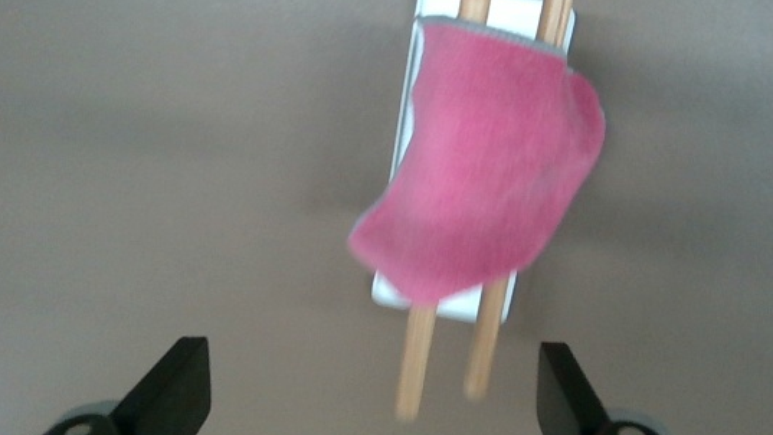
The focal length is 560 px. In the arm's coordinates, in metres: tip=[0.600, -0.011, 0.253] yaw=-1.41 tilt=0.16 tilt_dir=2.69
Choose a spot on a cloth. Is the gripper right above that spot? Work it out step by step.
Cloth: at (507, 141)
Going straight down, the gripper lands at: (413, 226)
Error right in the picture ≈ 0.047 m
Error up in the picture ≈ 0.046 m
Picture right, in the arm's axes = (cos(yaw), sin(yaw)) = (cos(-1.41), sin(-1.41)) = (0.160, -0.987)
Picture up, in the arm's axes = (-sin(yaw), cos(yaw)) = (0.987, 0.160)
Move = error right × picture right + error up × picture up = 0.047 × (0.160, -0.987) + 0.046 × (0.987, 0.160) = (0.053, -0.039) m
Target = tip + move = (0.600, -0.011) + (0.053, -0.039) = (0.653, -0.050) m
Distance to move = √(0.053² + (-0.039)²) = 0.066 m
Lined up (within 0.02 m)? 0.066 ≥ 0.02, so no
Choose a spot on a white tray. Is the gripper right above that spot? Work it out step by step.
White tray: at (513, 12)
Going straight down, the gripper lands at: (413, 226)
Error right in the picture ≈ 0.059 m
Error up in the picture ≈ 0.113 m
Picture right, in the arm's axes = (cos(yaw), sin(yaw)) = (cos(-1.41), sin(-1.41)) = (0.160, -0.987)
Picture up, in the arm's axes = (-sin(yaw), cos(yaw)) = (0.987, 0.160)
Move = error right × picture right + error up × picture up = 0.059 × (0.160, -0.987) + 0.113 × (0.987, 0.160) = (0.121, -0.040) m
Target = tip + move = (0.600, -0.011) + (0.121, -0.040) = (0.721, -0.051) m
Distance to move = √(0.121² + (-0.040)²) = 0.127 m
Lined up (within 0.02 m)? 0.127 ≥ 0.02, so no
